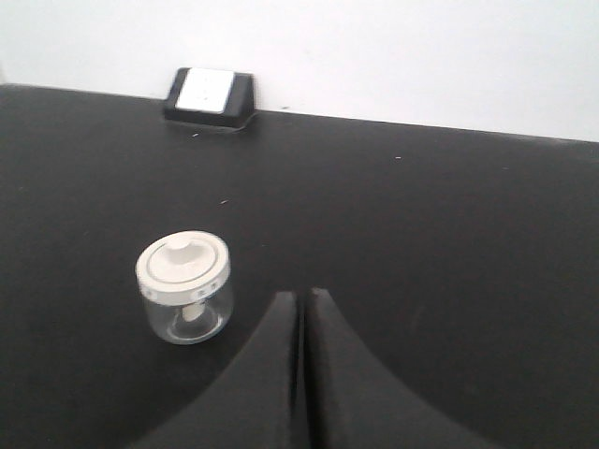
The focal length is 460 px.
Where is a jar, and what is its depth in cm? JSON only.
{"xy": [183, 299], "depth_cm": 38.5}
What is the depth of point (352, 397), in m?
0.072
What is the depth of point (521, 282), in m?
0.497
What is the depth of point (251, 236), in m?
0.567
